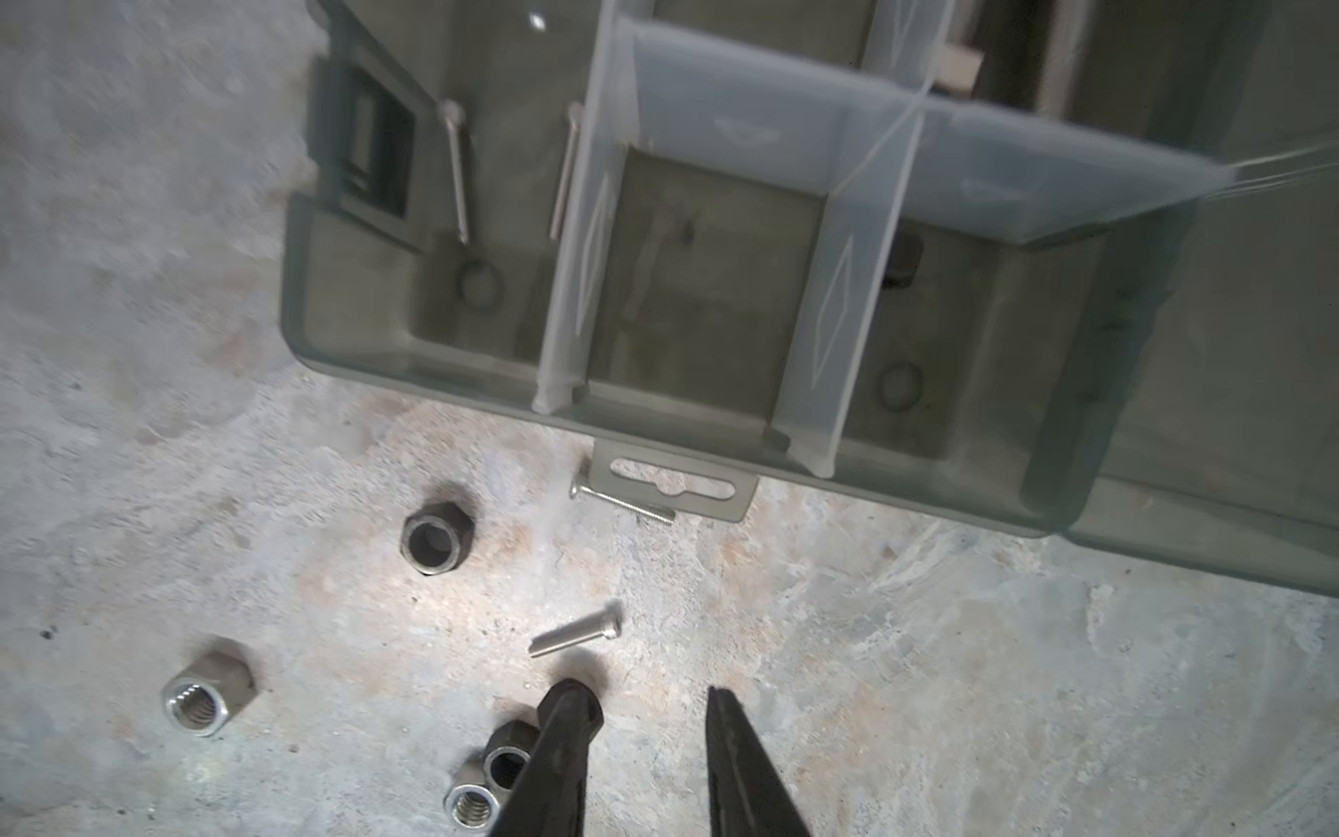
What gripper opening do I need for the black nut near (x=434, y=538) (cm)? 2.2 cm.
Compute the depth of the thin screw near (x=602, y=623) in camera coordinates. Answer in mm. 174 mm.
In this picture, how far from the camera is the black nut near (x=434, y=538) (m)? 0.162 m.
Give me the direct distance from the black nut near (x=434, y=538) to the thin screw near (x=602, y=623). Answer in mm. 66 mm.
